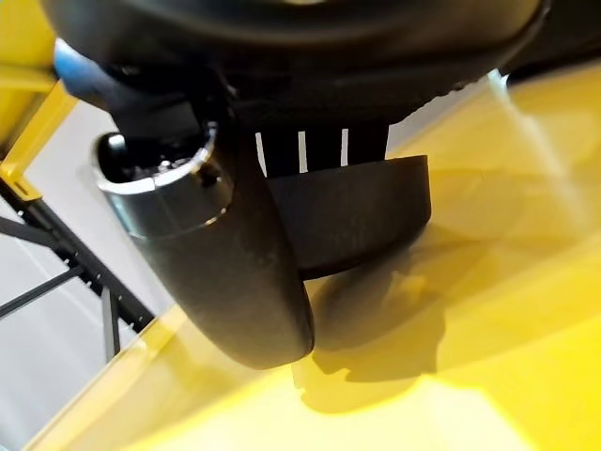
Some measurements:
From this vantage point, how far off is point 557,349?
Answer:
Depth: 61 mm.
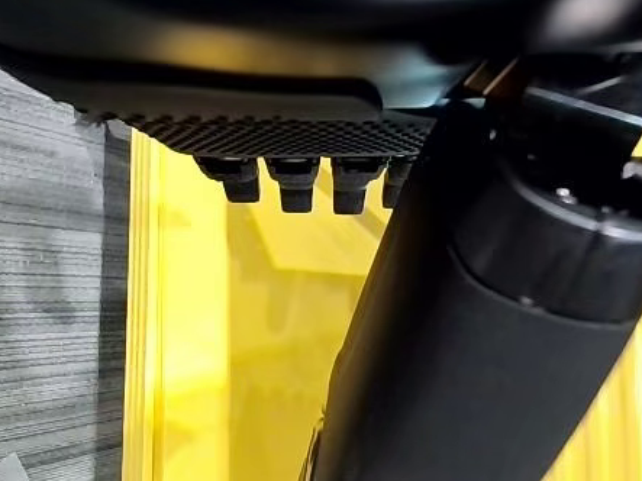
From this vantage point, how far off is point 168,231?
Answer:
Depth: 426 mm.
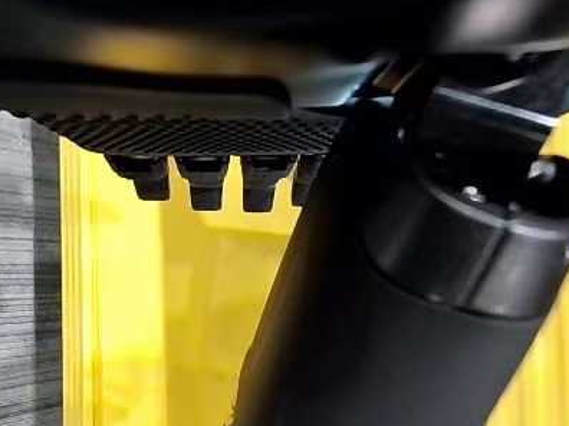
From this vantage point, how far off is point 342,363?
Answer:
Depth: 53 mm.
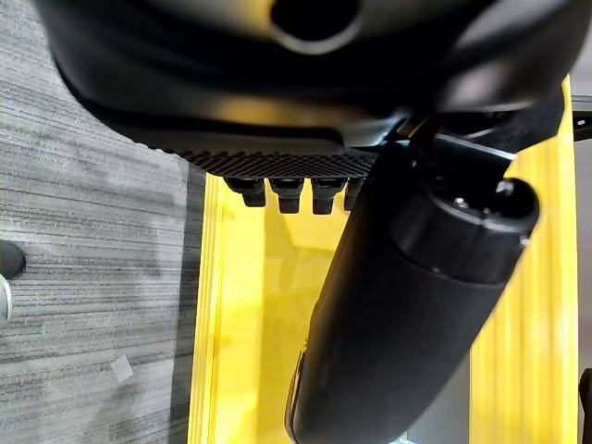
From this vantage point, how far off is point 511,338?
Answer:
Depth: 161 mm.
